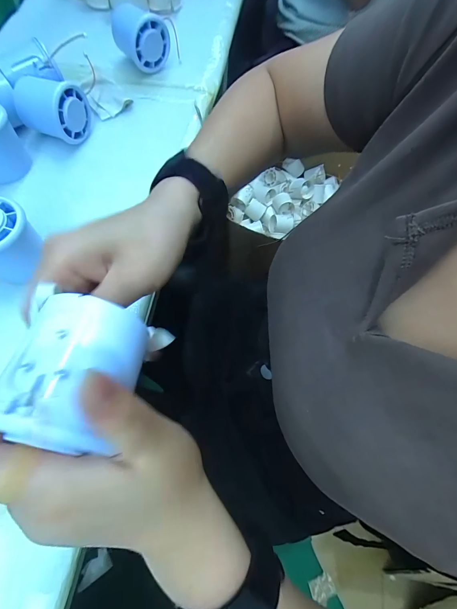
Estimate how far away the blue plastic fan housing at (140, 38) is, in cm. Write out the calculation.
Opposite edges: (140, 8), (141, 70)
True size ≈ 7.9 cm
Size in the image = √((141 - 140)² + (70 - 8)²) = 62 px
Focal length ≈ 290 px
Distance from the camera = focal length × true size / size in the image = 290 × 7.9 / 62 = 37.0 cm
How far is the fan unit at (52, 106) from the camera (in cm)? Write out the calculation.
Opposite edges: (12, 91), (91, 125)
True size ≈ 9.4 cm
Size in the image = √((91 - 12)² + (125 - 91)²) = 86 px
Distance from the camera = focal length × true size / size in the image = 290 × 9.4 / 86 = 31.7 cm
